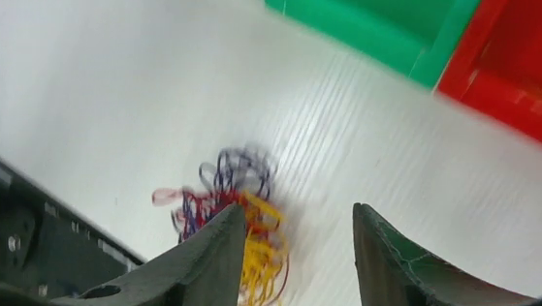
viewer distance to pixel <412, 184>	27.4 centimeters
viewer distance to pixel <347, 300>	29.9 centimeters
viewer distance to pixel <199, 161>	33.7 centimeters
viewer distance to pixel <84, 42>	37.1 centimeters
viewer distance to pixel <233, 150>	32.4 centimeters
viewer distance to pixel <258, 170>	31.7 centimeters
